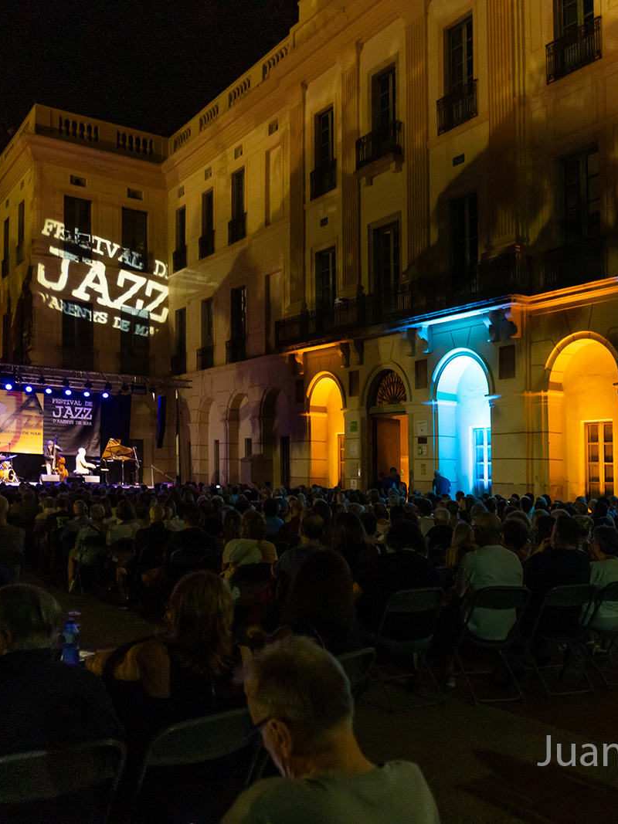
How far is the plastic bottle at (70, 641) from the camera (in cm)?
395.7
